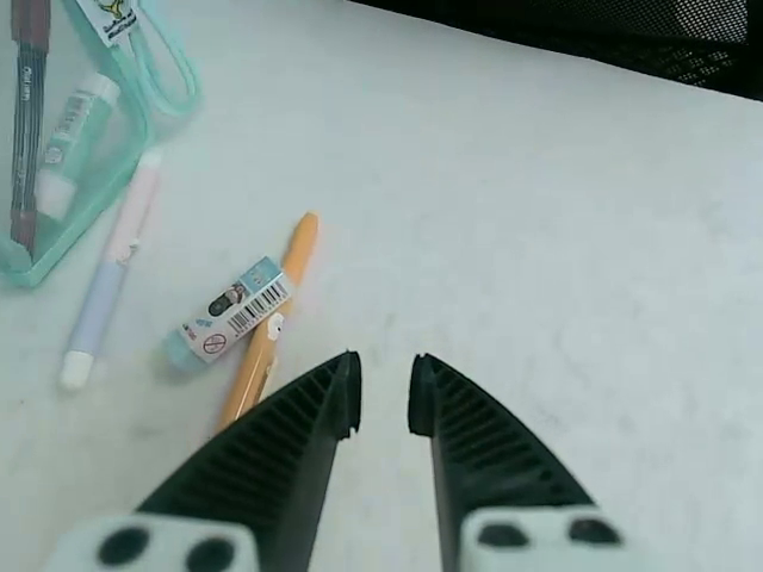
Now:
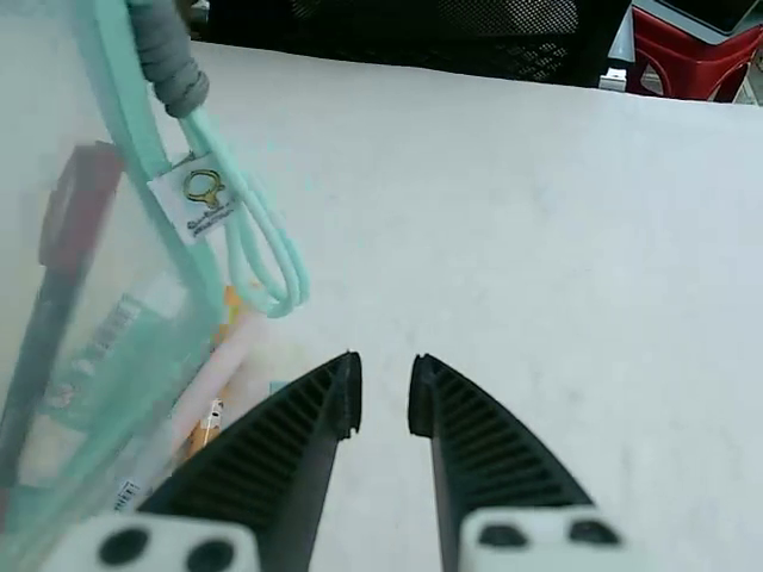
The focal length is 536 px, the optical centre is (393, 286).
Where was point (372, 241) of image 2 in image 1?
[521, 235]
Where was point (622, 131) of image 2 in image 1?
out of view
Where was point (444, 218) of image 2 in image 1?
[598, 224]
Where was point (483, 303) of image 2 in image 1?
[634, 320]
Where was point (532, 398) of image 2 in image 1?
[679, 431]
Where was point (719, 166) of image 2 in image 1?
out of view
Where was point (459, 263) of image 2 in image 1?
[611, 274]
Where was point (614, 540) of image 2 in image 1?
on the gripper
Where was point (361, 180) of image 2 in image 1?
[515, 171]
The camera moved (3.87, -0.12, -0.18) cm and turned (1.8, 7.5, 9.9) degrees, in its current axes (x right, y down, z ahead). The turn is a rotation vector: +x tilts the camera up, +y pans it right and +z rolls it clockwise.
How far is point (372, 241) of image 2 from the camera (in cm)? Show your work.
In image 1: (521, 235)
Lens distortion: small
Corrected for the turn = (521, 235) rotated by (-1.8, -7.5, -9.9) degrees = (440, 238)
Shift in x = 440 - 372 = 68 px
Pixels from centre = 440 - 393 = 47 px
Depth = (focal length · move right - pixels from centre · move ahead) / shift = (536 · 3.87 - 47 · (-0.18)) / 68 = (2074.32 - (-8.46)) / 68 = 2082.78 / 68 = 30.6 cm
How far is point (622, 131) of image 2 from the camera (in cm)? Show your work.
In image 1: out of view, so can't triangulate
Estimated depth ≈ 37.6 cm
